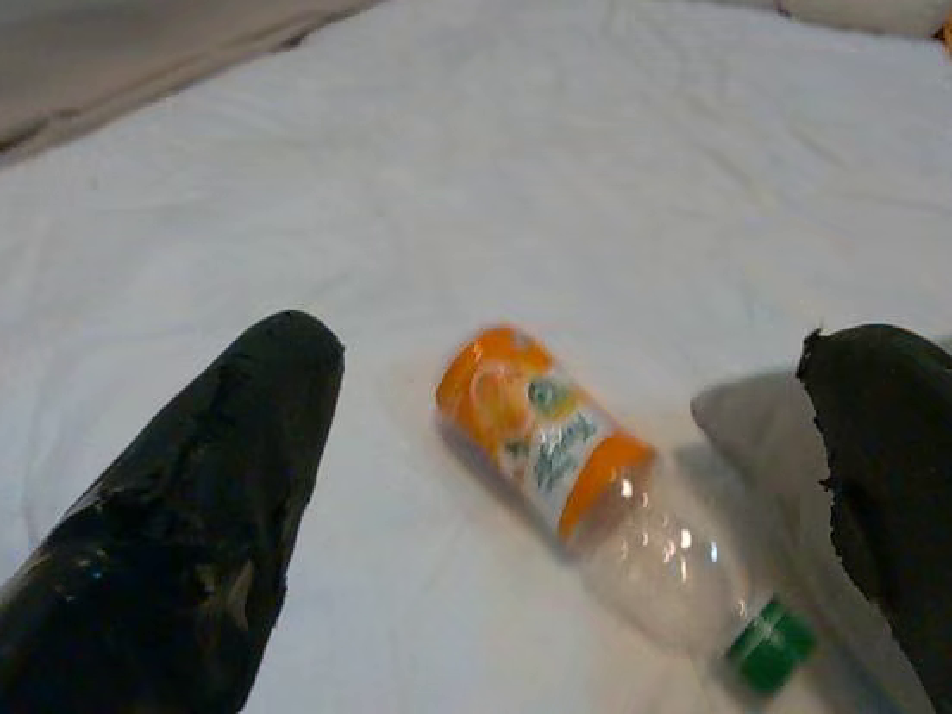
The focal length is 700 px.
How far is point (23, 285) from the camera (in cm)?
39.0
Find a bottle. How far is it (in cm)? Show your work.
Location: (680, 576)
Edge pixels: (445, 374), (809, 652)
Apparent span = √((809 − 445)² + (652 − 374)²) = 458 px
True span ≈ 17.8 cm
Distance from the camera = focal length × true span ÷ apparent span = 700 × 17.8 ÷ 458 = 27.2 cm
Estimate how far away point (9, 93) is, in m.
0.501
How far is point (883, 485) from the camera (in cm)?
8.2
